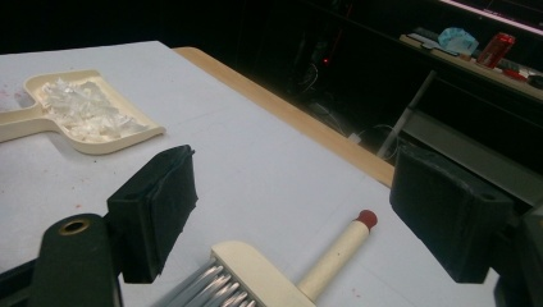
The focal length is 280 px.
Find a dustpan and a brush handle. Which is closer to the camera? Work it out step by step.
Dustpan: pixel (24, 122), depth ~ 30.1 cm
Brush handle: pixel (334, 259), depth ~ 26.2 cm
Compare the depths: 26.2 < 30.1
Answer: brush handle
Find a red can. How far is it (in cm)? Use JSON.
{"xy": [502, 41], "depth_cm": 94.9}
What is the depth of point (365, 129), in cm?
182.9
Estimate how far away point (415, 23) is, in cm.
156.7
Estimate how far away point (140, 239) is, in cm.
6.6
